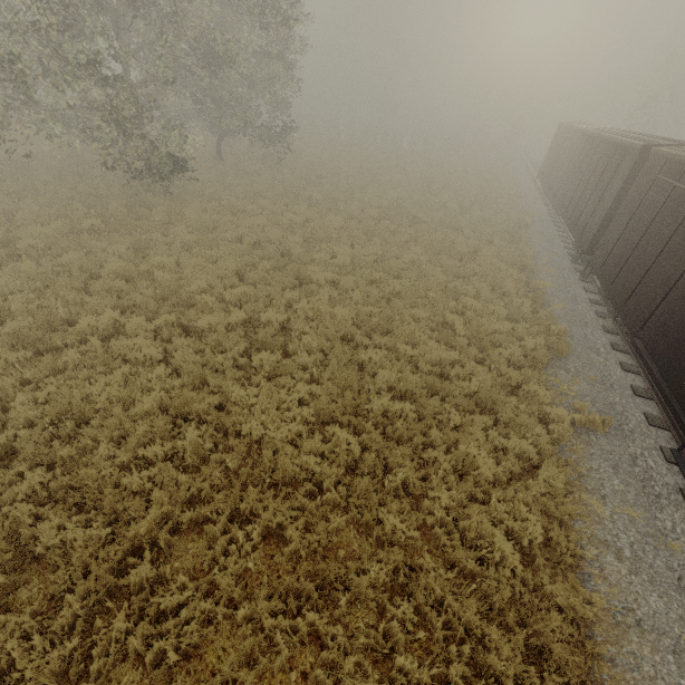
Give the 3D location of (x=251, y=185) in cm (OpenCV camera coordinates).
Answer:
(-505, -872, 2006)

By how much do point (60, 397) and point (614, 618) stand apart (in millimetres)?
9705

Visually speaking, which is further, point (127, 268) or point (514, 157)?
point (514, 157)

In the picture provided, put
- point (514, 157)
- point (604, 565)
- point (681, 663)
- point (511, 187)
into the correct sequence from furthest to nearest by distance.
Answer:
point (514, 157), point (511, 187), point (604, 565), point (681, 663)

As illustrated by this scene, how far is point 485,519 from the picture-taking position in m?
5.69

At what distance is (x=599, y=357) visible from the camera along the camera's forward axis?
32.6 feet

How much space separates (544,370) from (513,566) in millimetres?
5856

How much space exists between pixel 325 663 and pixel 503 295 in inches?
493

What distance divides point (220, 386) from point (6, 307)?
561 cm

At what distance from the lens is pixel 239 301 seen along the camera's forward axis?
34.7 ft

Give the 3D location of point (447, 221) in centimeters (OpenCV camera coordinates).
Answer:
(562, -644, 1903)

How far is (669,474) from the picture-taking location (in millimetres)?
6727

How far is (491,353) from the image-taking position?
966 centimetres

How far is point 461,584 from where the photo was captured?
534 centimetres

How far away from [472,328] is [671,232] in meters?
4.98

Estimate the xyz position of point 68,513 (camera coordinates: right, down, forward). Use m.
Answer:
(-4.00, 2.51, 5.24)

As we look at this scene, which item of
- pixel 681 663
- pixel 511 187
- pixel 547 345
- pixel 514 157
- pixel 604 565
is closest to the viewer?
pixel 681 663

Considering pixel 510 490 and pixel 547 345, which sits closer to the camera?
pixel 510 490

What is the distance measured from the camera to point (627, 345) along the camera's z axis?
1039cm

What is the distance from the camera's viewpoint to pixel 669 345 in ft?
23.7

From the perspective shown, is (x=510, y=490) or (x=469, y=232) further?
(x=469, y=232)
